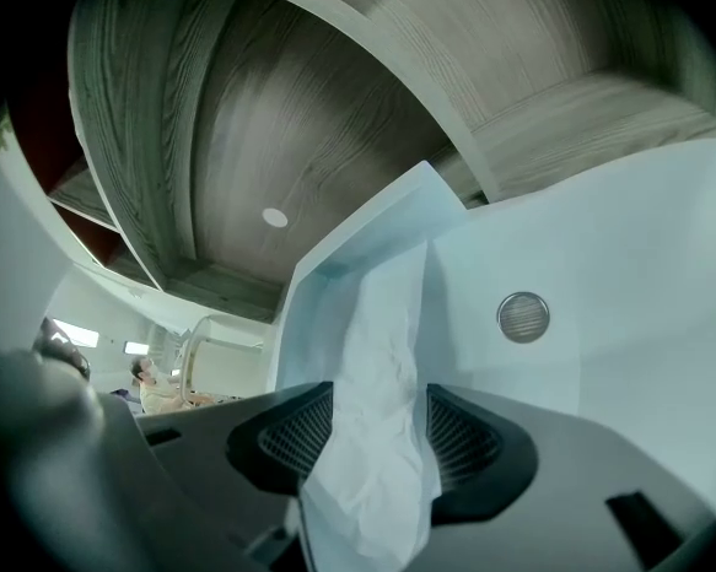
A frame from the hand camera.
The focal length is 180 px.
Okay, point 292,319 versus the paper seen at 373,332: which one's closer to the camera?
Between point 292,319 and the paper seen at 373,332, the lens is nearest to the paper seen at 373,332.
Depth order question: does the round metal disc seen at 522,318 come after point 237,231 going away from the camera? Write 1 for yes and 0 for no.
0
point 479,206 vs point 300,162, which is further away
When point 479,206 and point 300,162 are compared by camera distance, the farther is point 300,162.
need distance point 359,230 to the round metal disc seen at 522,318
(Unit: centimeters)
The vector from point 359,230 to the round metal disc seen at 522,318 has a length of 11.9 cm.
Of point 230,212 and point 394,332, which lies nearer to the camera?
Comparing point 230,212 with point 394,332, the nearer to the camera is point 394,332.
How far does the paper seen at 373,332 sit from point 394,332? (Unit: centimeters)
The distance of point 394,332 from the paper seen at 373,332 is about 2.7 cm.
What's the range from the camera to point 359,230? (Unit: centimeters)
The depth at point 359,230 is 13.2 cm.
